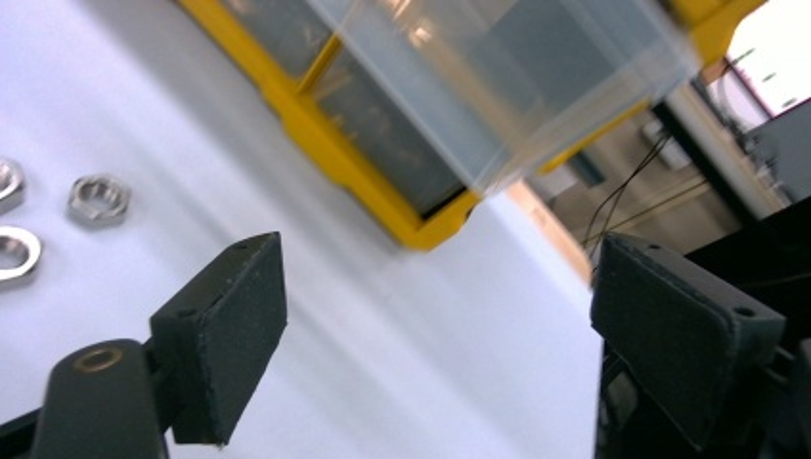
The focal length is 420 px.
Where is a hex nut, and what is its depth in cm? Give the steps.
Pixel: (21, 245)
Edges: (21, 230), (21, 284)
Span in the image = 284 - 230 = 54 px
Physical span ≈ 2.0 cm
Depth = focal length * physical span / span in the image = 420 * 2.0 / 54 = 15.6 cm
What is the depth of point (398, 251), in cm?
29.5
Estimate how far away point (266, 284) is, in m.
0.09
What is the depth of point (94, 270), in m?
0.17
